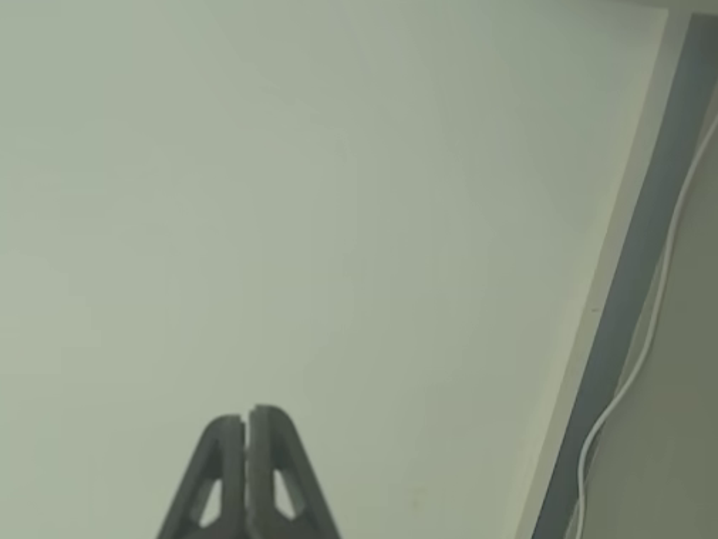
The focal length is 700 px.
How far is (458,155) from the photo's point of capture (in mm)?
672

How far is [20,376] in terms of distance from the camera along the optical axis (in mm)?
629

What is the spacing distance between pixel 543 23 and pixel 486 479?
1.656 ft

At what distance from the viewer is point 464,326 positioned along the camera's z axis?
753mm

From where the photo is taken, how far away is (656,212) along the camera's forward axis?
74.0 cm

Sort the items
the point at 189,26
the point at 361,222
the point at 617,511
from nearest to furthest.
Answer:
the point at 189,26 < the point at 361,222 < the point at 617,511

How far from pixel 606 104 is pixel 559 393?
0.312m

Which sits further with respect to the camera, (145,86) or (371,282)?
(371,282)

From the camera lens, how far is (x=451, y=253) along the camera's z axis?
712 millimetres

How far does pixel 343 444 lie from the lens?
0.771 meters

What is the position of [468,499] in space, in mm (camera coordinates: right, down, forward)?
(128, 278, 859)

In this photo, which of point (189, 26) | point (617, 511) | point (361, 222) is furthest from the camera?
point (617, 511)

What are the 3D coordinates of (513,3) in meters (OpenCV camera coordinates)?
(0.126, -0.223, 0.631)

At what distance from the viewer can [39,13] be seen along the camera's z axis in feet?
1.693

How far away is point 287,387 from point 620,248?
0.362m

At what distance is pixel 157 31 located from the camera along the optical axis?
21.64 inches

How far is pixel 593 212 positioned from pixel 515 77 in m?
0.167

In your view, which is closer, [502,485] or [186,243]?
[186,243]

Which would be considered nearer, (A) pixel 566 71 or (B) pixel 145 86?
(B) pixel 145 86

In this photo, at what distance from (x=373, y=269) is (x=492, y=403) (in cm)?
23.0

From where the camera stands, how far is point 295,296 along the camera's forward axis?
2.237 feet

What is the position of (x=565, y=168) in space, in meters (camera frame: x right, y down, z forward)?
(0.190, -0.094, 0.711)

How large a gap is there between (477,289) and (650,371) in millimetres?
193
